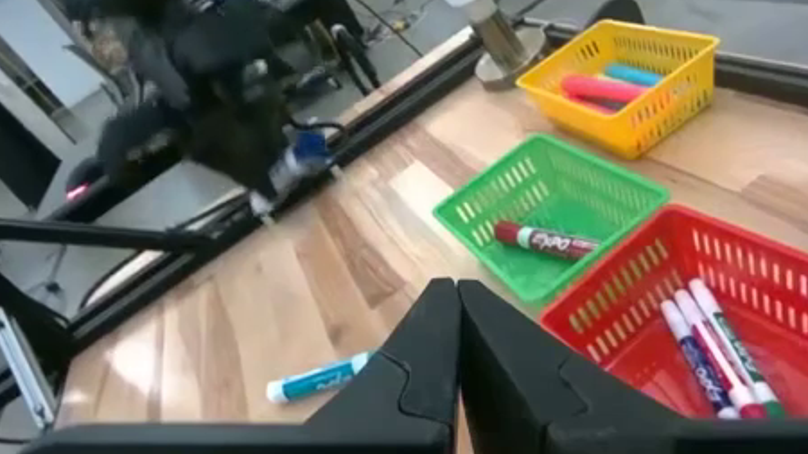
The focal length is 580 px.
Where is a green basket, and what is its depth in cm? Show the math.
Location: (550, 187)
Edges: (483, 261), (602, 160)
Size in pixels = sqrt((602 - 483)^2 + (261 - 160)^2) = 156 px
Physical size ≈ 12.3 cm
Distance = focal length * physical size / size in pixels = 580 * 12.3 / 156 = 45.7 cm
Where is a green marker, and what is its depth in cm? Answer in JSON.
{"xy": [733, 347], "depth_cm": 29.9}
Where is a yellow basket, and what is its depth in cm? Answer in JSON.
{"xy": [670, 52], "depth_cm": 49.4}
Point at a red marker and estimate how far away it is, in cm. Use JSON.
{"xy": [546, 241], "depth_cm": 42.3}
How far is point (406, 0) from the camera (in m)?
3.884
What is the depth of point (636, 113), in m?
0.444
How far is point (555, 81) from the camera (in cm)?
56.9
